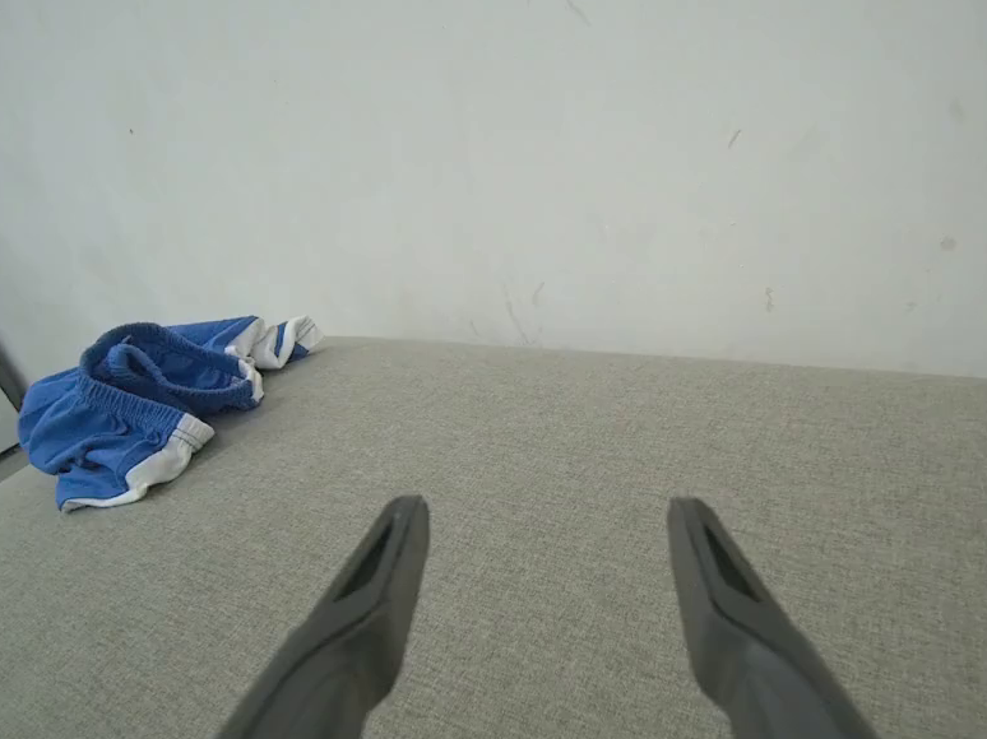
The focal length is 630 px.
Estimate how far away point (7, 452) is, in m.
1.461
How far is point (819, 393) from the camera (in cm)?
37.1
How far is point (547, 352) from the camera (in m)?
0.496
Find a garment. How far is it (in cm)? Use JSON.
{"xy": [115, 432], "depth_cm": 39.5}
